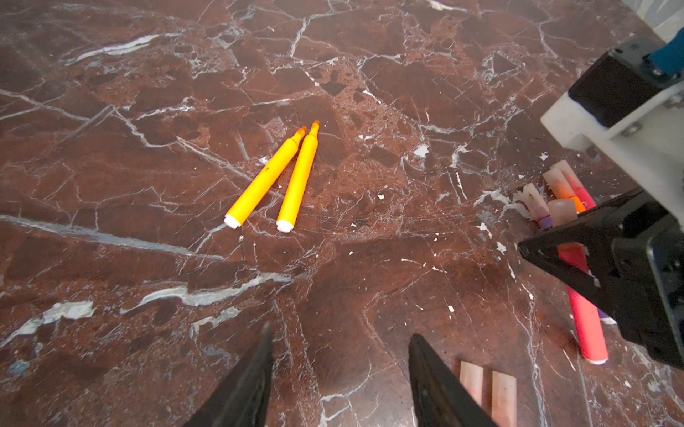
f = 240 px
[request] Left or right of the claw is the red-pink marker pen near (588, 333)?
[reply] Right.
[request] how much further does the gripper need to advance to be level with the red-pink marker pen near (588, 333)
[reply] Around 7.5cm.
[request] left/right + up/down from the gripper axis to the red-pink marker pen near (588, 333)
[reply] 21.1cm to the right; 8.9cm down.
